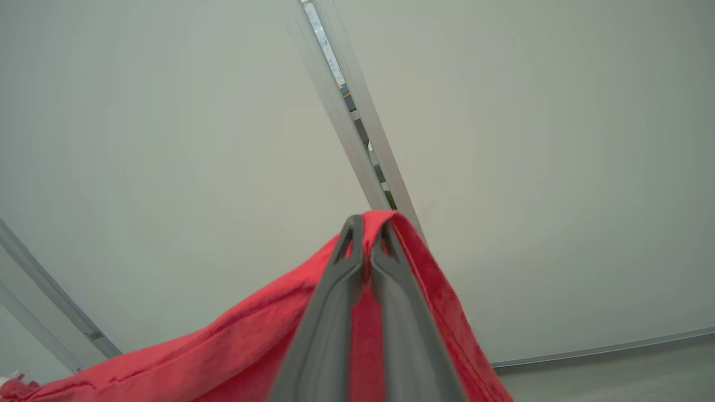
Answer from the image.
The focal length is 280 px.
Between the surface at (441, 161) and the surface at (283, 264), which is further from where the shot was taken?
the surface at (283, 264)

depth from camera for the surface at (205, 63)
around 518 mm

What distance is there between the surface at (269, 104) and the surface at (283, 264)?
around 357 mm

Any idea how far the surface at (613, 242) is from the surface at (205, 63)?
around 870 mm

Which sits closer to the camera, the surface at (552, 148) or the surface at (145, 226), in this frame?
the surface at (552, 148)

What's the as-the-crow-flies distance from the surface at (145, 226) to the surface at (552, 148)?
around 899 mm

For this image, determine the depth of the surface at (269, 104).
around 529 mm

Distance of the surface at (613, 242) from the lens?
around 528 mm

